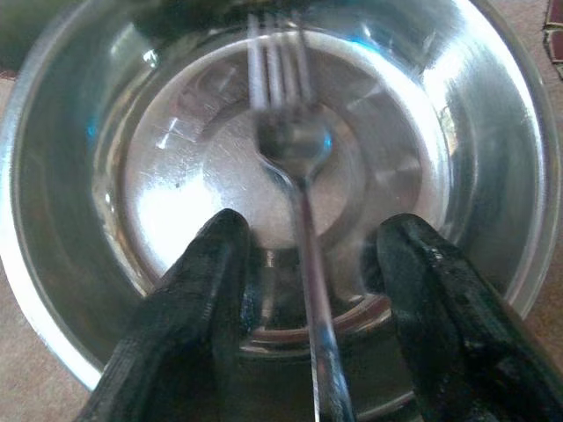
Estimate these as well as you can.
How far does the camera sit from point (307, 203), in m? ~0.120 meters
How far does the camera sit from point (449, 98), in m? ~0.127 meters
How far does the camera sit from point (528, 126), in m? ~0.106 meters
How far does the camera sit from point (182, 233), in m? ~0.129 meters
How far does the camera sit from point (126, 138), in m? ~0.133 meters
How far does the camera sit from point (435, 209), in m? ~0.124 meters
